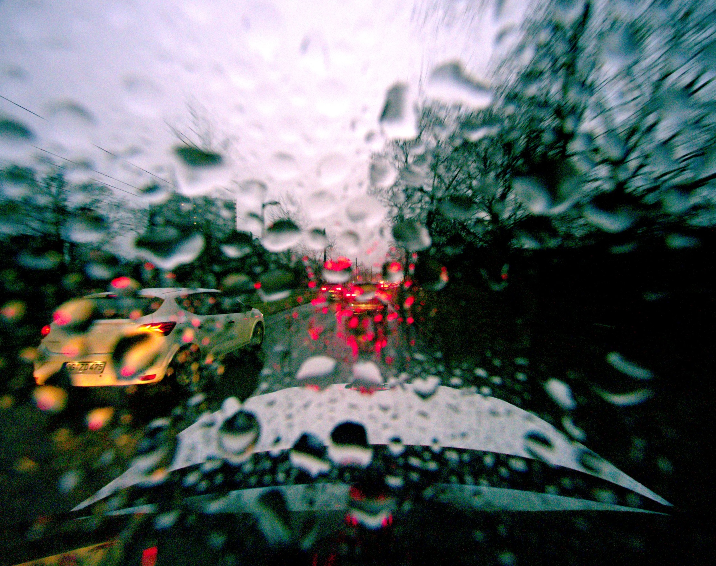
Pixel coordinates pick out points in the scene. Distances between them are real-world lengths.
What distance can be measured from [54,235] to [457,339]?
99.0ft

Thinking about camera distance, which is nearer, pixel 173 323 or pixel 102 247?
pixel 173 323

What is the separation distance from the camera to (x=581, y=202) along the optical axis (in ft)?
26.2

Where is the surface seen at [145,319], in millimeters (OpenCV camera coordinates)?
(-2718, 474, 3347)

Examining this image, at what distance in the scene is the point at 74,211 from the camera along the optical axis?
2680cm

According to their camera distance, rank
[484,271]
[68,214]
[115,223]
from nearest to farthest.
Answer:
[484,271] < [68,214] < [115,223]

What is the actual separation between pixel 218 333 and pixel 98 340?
1.89m

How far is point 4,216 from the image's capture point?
1884cm

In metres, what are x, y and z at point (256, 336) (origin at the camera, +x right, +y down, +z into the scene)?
(-2.51, 1.29, 6.33)

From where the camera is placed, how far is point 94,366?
9.32 ft

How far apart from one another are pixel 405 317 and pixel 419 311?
1040 millimetres

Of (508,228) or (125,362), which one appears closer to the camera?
(125,362)

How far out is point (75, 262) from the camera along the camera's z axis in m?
27.9

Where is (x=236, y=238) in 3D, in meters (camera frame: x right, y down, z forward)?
(-14.23, -4.75, 30.16)

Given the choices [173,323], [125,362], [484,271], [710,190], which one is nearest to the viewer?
[125,362]

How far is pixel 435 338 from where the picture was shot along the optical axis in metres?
6.82

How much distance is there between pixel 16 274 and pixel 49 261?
549 centimetres

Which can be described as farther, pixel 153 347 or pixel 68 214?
pixel 68 214

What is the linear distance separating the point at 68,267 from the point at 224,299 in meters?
35.6

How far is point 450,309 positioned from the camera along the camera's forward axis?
10.2 meters

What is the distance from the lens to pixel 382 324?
1047 cm

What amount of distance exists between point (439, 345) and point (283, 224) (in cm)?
1558

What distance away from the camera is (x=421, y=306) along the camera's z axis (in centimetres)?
1325
